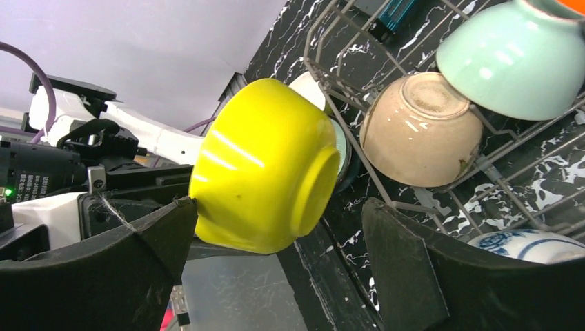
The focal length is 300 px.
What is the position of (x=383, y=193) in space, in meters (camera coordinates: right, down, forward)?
(0.075, 0.021, 0.247)

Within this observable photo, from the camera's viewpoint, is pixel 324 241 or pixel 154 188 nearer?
pixel 154 188

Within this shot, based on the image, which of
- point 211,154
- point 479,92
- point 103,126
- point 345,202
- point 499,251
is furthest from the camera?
point 345,202

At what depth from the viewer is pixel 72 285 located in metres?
0.065

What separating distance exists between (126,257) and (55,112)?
0.407m

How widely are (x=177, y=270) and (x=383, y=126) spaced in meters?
0.215

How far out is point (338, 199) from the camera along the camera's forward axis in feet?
1.573

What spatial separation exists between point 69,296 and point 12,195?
0.218 m

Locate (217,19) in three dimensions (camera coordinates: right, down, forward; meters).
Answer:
(-0.164, -0.324, 0.647)

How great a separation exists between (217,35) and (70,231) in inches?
23.29

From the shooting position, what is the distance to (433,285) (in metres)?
0.076

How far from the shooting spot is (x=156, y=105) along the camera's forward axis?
0.742 m

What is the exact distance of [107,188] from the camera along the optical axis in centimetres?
20.5

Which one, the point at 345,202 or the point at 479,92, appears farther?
the point at 345,202

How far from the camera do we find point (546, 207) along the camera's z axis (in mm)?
291

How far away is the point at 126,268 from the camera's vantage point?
8.6 centimetres

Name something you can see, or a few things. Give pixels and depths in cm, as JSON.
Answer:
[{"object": "peach-tan bowl", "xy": [421, 132], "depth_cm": 25.5}]

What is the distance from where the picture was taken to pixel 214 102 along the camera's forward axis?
803 mm
